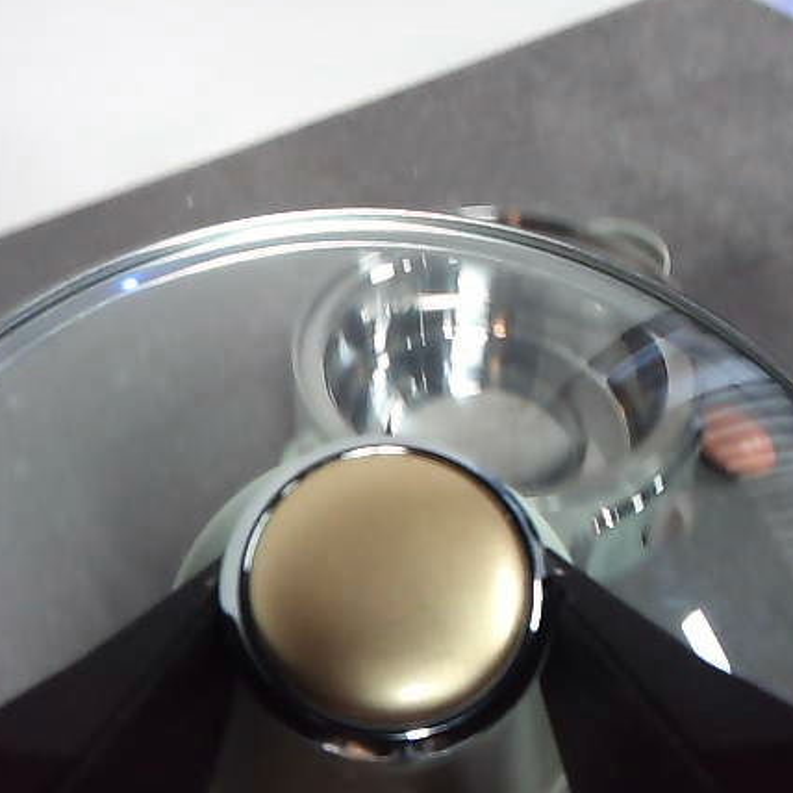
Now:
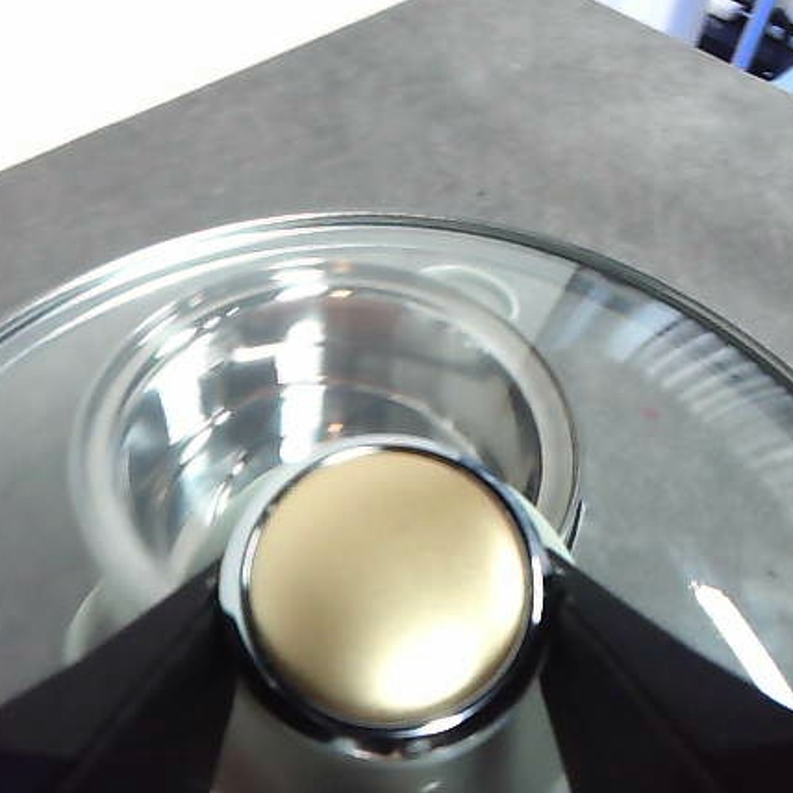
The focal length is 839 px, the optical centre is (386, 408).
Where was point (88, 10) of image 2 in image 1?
[326, 14]
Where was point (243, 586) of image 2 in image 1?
moved
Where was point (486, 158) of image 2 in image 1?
[663, 155]
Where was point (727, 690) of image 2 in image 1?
on the gripper
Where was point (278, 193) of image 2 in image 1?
[469, 176]
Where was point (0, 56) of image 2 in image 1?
[254, 51]
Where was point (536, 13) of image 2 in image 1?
[729, 27]
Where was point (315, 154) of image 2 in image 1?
[505, 145]
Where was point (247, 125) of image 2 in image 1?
[447, 118]
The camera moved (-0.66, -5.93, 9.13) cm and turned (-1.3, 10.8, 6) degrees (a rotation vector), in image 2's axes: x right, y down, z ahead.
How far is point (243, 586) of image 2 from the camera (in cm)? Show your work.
Same point in image 1: it moved, so can't triangulate
Depth: about 10.3 cm
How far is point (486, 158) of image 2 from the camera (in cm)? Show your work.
Same point in image 1: (663, 155)
Lens distortion: small
Without the rotation = (663, 155) rotated by (1.3, -10.8, -6) degrees = (470, 126)
Parallax in y = 126 - 158 = -32 px
Pixels from centre = 126 - 408 = -282 px
Depth = (focal length * move down - pixels from centre * move ahead) / parallax = (839 * (-5.93) - (-282) * 9.13) / (-32) = (-4975.27 - (-2574.66)) / (-32) = -2400.61 / (-32) = 75.0 cm
